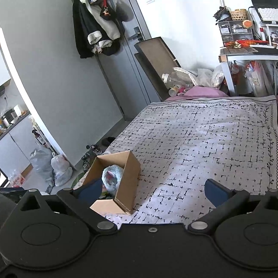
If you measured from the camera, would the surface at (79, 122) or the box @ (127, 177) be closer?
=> The box @ (127, 177) is closer.
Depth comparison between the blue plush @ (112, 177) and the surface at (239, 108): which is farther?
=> I'd go with the surface at (239, 108).
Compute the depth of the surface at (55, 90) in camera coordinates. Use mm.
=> Roughly 1375 mm.
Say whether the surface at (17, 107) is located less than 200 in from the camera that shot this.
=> yes
